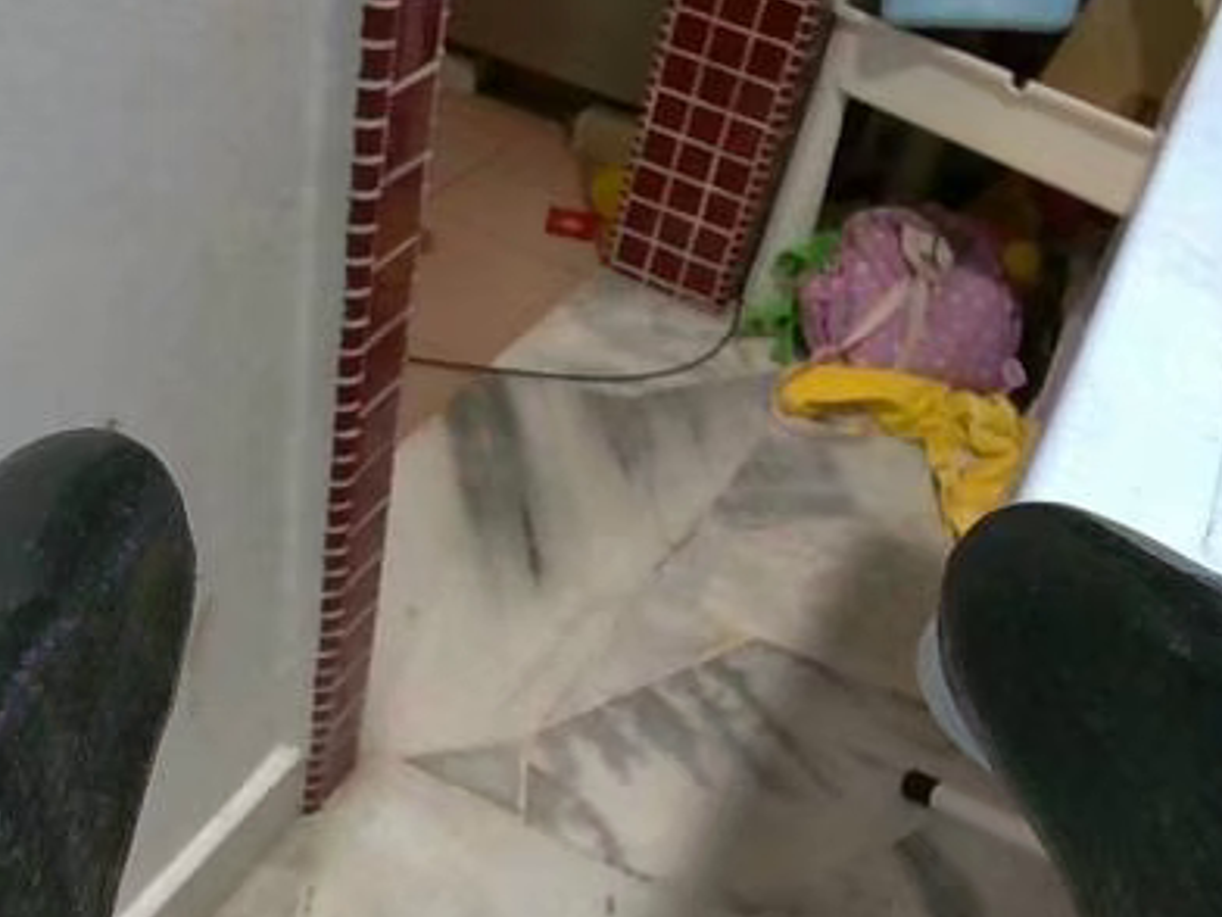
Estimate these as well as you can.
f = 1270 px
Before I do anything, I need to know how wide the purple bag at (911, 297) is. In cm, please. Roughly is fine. 23 centimeters
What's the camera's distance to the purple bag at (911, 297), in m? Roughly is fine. 1.46 meters
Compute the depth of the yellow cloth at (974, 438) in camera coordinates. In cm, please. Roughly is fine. 145 centimeters
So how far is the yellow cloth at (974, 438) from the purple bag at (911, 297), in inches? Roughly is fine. 7 inches
